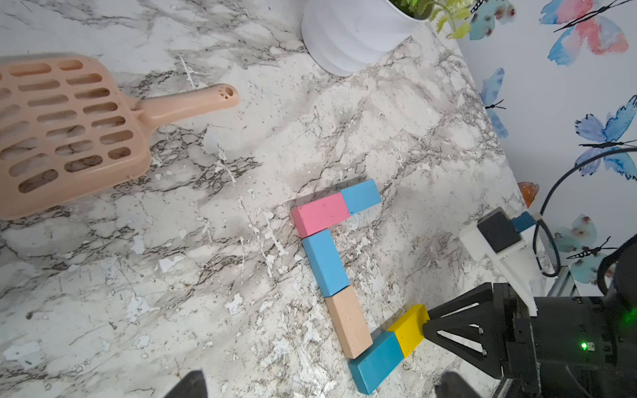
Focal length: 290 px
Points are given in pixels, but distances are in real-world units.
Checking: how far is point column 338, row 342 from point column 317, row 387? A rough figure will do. Around 0.04 m, point to point.
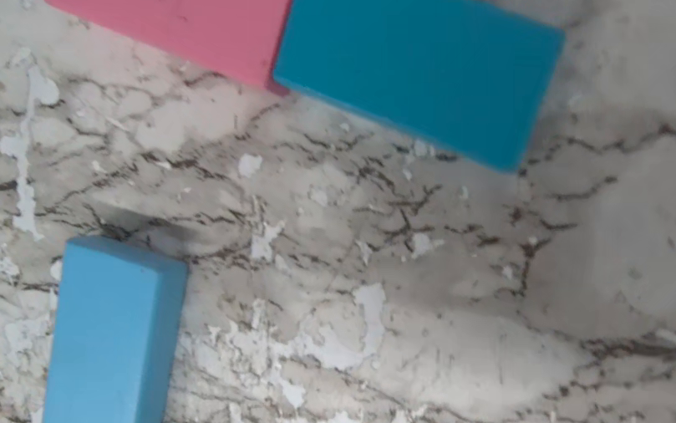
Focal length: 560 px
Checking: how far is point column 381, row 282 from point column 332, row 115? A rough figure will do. Around 0.04 m, point to point.
